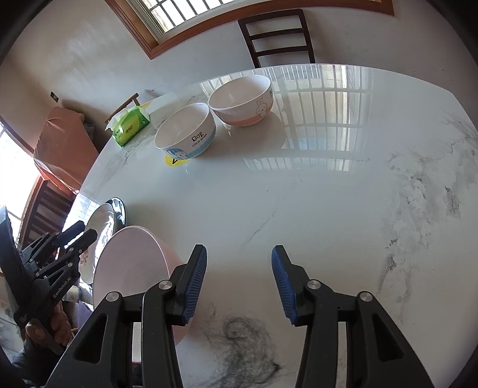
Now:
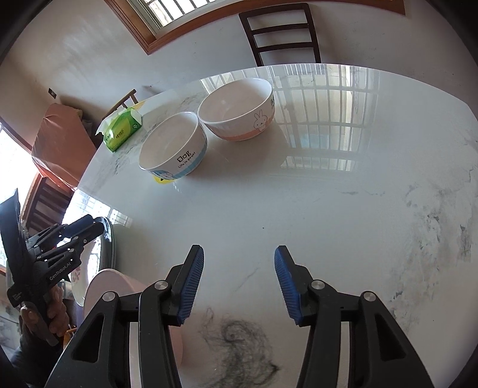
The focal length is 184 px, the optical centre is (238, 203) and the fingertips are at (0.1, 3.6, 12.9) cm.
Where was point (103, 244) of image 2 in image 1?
[116, 225]
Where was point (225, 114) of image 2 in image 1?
[231, 104]
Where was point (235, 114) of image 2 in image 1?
[241, 102]
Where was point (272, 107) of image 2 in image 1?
[270, 97]
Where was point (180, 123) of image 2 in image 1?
[192, 112]
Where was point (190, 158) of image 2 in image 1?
[202, 138]
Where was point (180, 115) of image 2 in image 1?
[192, 106]
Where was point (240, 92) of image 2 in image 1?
[243, 86]
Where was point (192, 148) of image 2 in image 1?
[204, 130]
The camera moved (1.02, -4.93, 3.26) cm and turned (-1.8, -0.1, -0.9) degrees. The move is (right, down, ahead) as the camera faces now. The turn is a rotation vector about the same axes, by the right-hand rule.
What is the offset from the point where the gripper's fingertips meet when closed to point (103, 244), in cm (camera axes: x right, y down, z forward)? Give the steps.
Match in image 1: (116, 225)
Lens distortion: too large to triangulate
Depth ≈ 23.3 cm
Right of the camera ≈ -21.8 cm
Down from the camera ≈ 6.7 cm
Offset = (right, down, depth) - fingertips = (-21.8, 6.7, 23.3) - (0.1, 3.6, 12.9) = (-21.9, 3.1, 10.4) cm
Would closing now pinch that exact spot? no
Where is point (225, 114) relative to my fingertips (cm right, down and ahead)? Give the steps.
Match in image 1: (231, 104)
Lens distortion: too large to triangulate
Depth ≈ 27.6 cm
Right of the camera ≈ -2.1 cm
Down from the camera ≈ -14.6 cm
Offset = (right, down, depth) - fingertips = (-2.1, -14.6, 27.6) - (0.1, 3.6, 12.9) = (-2.2, -18.2, 14.7) cm
Would closing now pinch that exact spot? no
